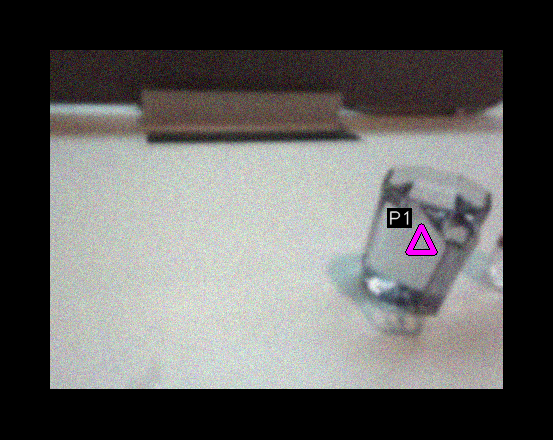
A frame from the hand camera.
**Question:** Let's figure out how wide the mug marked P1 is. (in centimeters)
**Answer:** 7.6 centimeters

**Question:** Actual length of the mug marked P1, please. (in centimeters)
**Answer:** 12.1 centimeters

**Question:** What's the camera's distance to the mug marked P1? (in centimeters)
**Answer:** 29.8 centimeters

